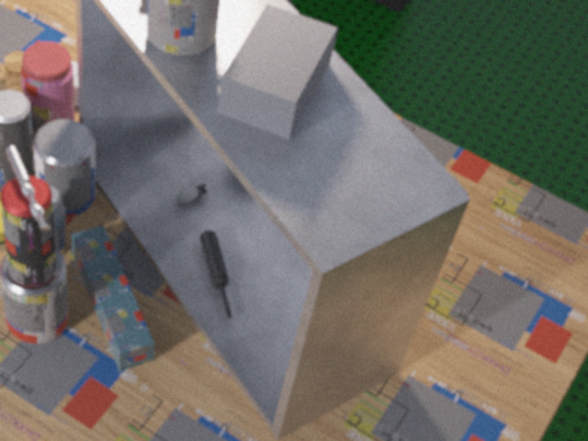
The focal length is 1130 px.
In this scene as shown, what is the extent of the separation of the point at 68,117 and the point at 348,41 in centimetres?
146.2

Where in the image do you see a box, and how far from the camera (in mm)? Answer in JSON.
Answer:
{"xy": [276, 71], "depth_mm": 1088}

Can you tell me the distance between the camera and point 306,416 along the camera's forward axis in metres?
1.271

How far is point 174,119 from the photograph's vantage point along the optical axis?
59.45 inches

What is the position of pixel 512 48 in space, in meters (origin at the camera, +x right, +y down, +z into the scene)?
(0.533, -0.422, 2.859)

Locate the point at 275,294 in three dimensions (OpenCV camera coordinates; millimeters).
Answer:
(-23, 90, 1377)

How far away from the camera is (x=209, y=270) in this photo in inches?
53.87

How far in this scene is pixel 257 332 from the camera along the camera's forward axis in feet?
4.401

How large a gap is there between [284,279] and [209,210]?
137mm

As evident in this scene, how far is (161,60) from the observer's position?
45.22 inches

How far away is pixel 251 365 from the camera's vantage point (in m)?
1.313

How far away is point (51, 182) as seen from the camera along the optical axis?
4.474 ft

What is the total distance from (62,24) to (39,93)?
0.912 feet

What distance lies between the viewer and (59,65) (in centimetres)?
137.4
